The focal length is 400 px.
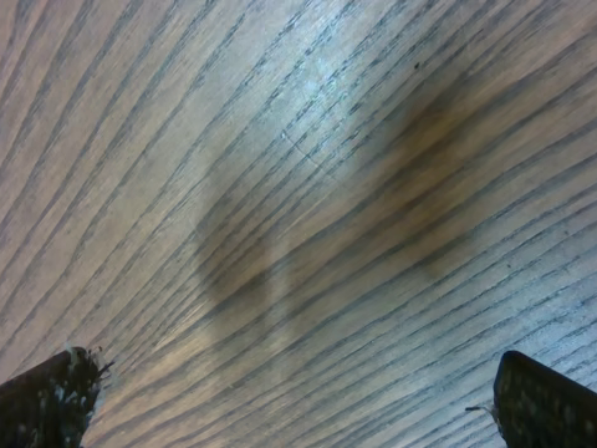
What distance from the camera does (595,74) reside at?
102 millimetres

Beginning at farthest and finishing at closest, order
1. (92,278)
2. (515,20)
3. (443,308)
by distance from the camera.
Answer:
(92,278)
(443,308)
(515,20)

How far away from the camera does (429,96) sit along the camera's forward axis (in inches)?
4.41

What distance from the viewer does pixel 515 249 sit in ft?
0.390

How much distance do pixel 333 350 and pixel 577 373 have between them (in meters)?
0.078

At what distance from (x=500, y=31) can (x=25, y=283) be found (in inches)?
7.51

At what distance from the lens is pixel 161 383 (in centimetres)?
16.5

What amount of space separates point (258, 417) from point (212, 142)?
0.107 metres

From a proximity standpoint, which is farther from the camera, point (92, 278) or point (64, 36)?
point (92, 278)

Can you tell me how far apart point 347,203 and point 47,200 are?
11.2cm

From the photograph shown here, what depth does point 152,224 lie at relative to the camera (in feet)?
0.471

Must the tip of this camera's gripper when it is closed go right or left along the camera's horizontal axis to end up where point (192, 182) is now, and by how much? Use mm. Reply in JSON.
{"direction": "left", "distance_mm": 36}

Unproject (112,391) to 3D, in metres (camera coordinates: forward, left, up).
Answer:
(0.172, 0.079, -0.072)

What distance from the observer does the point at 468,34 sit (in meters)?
0.106

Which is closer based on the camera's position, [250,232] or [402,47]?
[402,47]

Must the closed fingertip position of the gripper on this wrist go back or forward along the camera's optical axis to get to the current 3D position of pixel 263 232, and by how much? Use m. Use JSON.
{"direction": "forward", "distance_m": 0.040}

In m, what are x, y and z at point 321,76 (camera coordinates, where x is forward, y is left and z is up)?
(0.117, -0.007, 0.043)

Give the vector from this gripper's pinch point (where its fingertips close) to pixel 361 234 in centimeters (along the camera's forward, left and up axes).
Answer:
(3.3, -2.0, 3.1)

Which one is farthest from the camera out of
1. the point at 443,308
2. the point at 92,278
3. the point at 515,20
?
the point at 92,278

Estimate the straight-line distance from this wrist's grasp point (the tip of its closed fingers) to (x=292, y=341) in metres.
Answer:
0.051

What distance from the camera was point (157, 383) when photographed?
0.543ft

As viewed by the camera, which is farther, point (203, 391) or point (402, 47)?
point (203, 391)

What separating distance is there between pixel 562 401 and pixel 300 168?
0.087 meters

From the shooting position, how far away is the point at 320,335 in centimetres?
14.2

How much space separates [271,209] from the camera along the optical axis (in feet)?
0.434

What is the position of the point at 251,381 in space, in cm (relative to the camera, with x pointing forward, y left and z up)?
(15.5, 1.8, -6.0)

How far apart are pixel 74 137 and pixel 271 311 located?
92 mm
